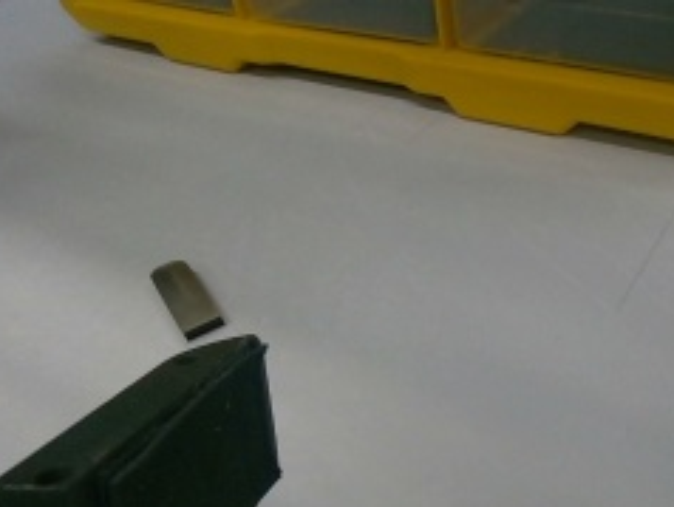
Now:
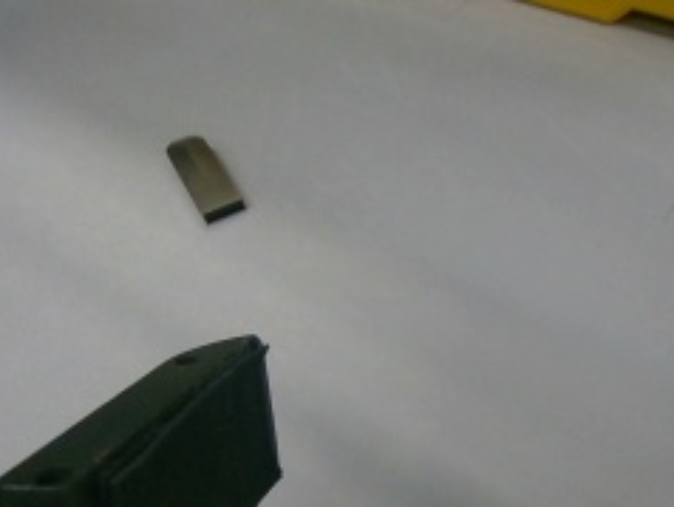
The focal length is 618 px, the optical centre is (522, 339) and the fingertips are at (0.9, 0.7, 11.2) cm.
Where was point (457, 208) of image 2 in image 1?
[424, 311]
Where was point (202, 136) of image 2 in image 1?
[185, 260]
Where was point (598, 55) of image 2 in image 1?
[551, 163]
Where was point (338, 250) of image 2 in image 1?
[313, 358]
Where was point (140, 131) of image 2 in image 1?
[125, 259]
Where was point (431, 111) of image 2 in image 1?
[399, 224]
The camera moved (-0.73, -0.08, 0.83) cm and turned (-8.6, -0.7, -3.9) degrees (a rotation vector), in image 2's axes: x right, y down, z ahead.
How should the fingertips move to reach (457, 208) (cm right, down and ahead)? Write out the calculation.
Same point in image 1: (424, 311)
Lens distortion: small
With the camera's turn undone = (424, 311) rotated by (8.6, 0.7, 3.9) degrees = (435, 210)
Shift in x = 435 - 457 = -22 px
Pixels from centre = 435 - 522 = -87 px
Depth = (focal length · move right - pixels from centre · move ahead) / shift = (618 · (-0.73) - (-87) · 0.83) / (-22) = (-451.14 - (-72.21)) / (-22) = -378.93 / (-22) = 17.2 cm
Right of the camera = (x - centre x) · depth / focal length = (457 - 522) · 17.2 / 618 = -1.8 cm
Down from the camera = (y - centre y) · depth / focal length = (208 - 339) · 17.2 / 618 = -3.6 cm
From the fingertips = (right, down, depth) - fingertips = (-1.8, -3.6, 17.2) - (0.9, 0.7, 11.2) = (-2.7, -4.3, 6.0) cm
Between the fingers? no
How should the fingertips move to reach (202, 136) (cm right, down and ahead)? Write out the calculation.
Same point in image 1: (185, 260)
Lens distortion: small, but the shift is too small to rely on once the turn is undone
Depth by eye ≈ 19.7 cm
Right of the camera = (x - centre x) · depth / focal length = (202 - 522) · 19.7 / 618 = -10.2 cm
Down from the camera = (y - centre y) · depth / focal length = (136 - 339) · 19.7 / 618 = -6.5 cm
From the fingertips = (right, down, depth) - fingertips = (-10.2, -6.5, 19.7) - (0.9, 0.7, 11.2) = (-11.1, -7.2, 8.5) cm
Between the fingers? no
